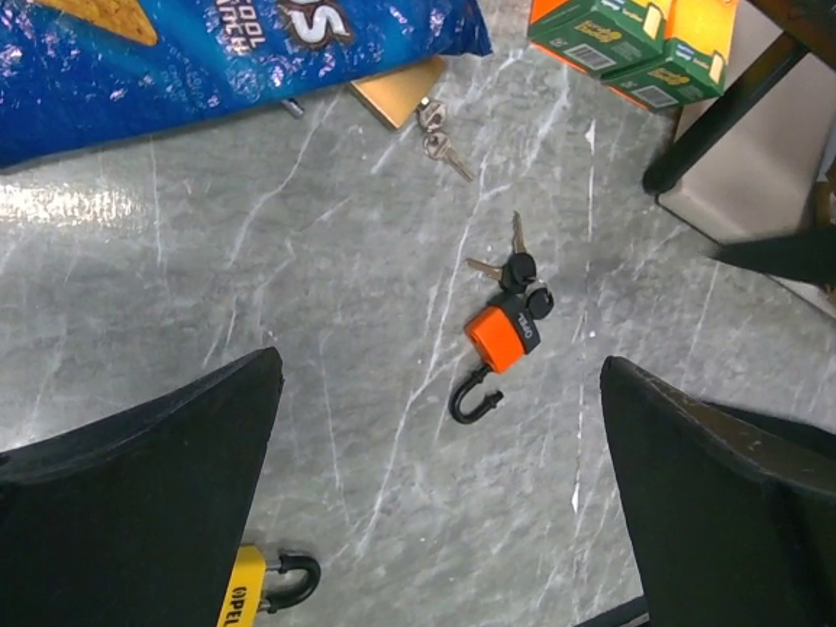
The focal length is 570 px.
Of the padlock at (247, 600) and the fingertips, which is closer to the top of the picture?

The fingertips.

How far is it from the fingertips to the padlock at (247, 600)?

Approximately 0.236 m.

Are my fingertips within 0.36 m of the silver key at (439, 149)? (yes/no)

Yes.

